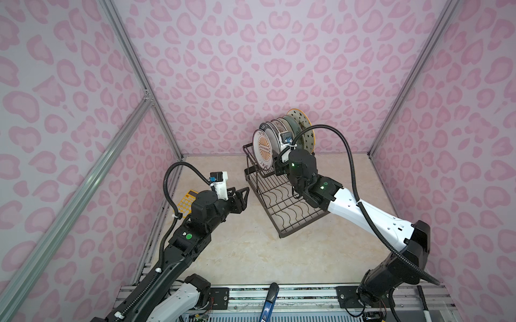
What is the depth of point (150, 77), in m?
0.904
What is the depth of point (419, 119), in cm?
89.4
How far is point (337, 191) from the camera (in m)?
0.519
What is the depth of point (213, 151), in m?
1.252
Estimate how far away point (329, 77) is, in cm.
92.5
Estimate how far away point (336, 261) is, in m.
0.839
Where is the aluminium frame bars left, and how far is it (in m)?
(63, 219), 0.532 m
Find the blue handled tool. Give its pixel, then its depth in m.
(273, 289), 0.718 m
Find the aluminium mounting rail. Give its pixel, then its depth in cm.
(294, 302), 74.3 cm
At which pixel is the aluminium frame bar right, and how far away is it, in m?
(445, 15), 0.719 m
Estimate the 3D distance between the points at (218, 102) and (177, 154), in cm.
44.8
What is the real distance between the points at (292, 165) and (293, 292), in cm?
53.4
